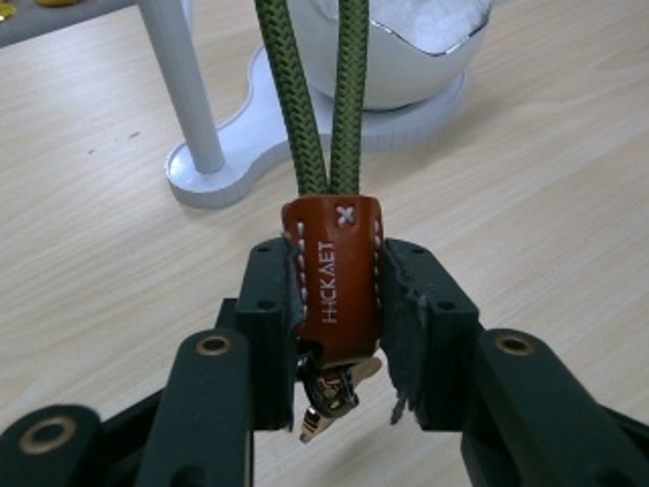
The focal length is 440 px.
Find the distance between point column 106, row 356 and the camera. (Unit: m)
Answer:
roughly 0.220 m
Point column 404, row 149 is how far from the camera (m)?
Answer:
roughly 0.309 m
Between point column 627, row 63 and point column 435, row 161, which is further from where the shot was taken?
Answer:
point column 627, row 63
